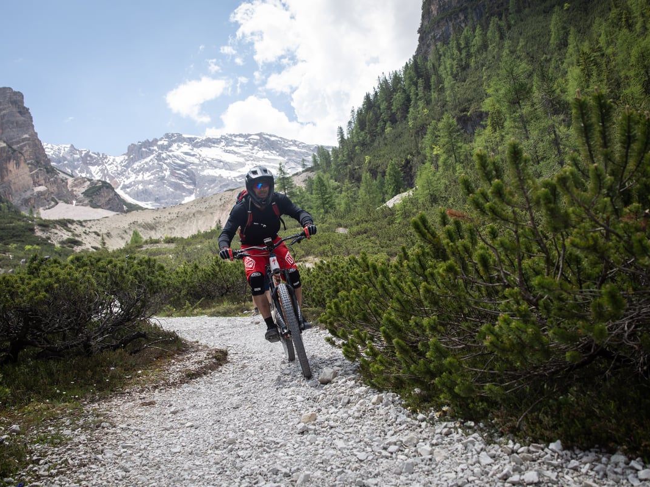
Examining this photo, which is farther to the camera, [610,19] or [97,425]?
[610,19]

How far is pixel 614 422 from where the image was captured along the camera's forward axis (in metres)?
2.41

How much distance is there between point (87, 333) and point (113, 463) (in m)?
3.74

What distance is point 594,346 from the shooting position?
276 cm

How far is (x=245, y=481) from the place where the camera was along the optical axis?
2.95m

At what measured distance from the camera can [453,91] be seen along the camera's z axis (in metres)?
77.8

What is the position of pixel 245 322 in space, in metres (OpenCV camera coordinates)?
(-2.46, 2.46, 11.41)

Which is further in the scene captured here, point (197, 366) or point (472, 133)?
point (472, 133)

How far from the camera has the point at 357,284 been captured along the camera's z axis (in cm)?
605

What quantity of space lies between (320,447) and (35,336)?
5529 mm

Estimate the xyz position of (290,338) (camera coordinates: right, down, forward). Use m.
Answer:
(-0.56, 1.53, 5.91)

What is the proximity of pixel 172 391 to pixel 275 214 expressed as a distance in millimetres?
3076

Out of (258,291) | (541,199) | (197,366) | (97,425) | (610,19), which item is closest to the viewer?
(541,199)

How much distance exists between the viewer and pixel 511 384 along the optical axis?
3.18m

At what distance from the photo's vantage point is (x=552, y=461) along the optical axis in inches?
95.6

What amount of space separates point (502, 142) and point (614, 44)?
2317 centimetres

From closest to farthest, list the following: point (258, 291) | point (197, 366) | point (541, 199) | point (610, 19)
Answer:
point (541, 199) < point (258, 291) < point (197, 366) < point (610, 19)

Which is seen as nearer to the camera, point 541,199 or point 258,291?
point 541,199

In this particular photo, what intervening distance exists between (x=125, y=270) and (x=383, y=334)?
18.4ft

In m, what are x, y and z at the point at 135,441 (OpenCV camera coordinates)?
(-1.98, 2.07, 3.85)

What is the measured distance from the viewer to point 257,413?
170 inches

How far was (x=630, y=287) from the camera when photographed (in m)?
2.46

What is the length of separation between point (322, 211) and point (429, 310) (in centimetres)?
5505
